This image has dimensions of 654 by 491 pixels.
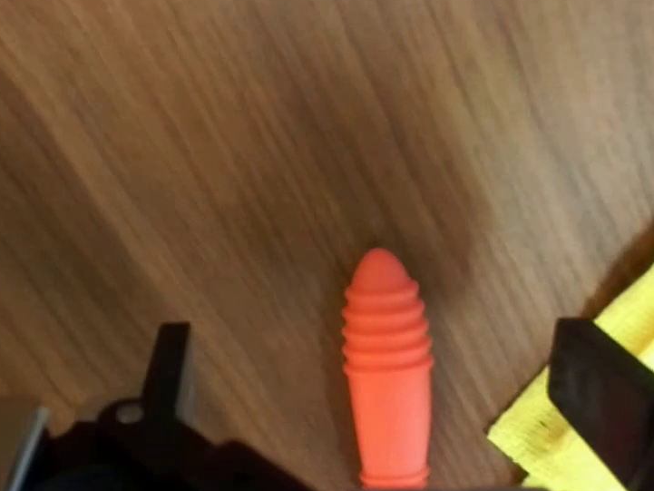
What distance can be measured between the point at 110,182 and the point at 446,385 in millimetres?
113

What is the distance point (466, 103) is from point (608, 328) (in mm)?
74

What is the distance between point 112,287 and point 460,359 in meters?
0.102

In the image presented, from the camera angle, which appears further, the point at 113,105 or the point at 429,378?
the point at 429,378

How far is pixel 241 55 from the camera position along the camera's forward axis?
16.8 cm

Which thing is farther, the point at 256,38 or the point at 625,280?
the point at 625,280

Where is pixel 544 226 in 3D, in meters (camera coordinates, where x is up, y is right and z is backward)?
(0.005, 0.058, -0.187)

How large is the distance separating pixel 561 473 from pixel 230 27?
0.159 meters

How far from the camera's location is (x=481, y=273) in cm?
18.9

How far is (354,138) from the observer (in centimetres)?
17.5

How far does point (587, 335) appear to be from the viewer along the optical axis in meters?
0.152

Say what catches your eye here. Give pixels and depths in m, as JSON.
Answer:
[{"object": "ribbed handle", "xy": [386, 397], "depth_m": 0.183}]

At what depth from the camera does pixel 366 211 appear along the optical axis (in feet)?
0.596

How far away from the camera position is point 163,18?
164 millimetres

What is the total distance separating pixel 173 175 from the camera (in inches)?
6.84

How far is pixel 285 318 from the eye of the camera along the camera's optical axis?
0.189 meters

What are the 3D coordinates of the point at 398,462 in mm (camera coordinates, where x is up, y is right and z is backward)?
(-62, 20, -191)
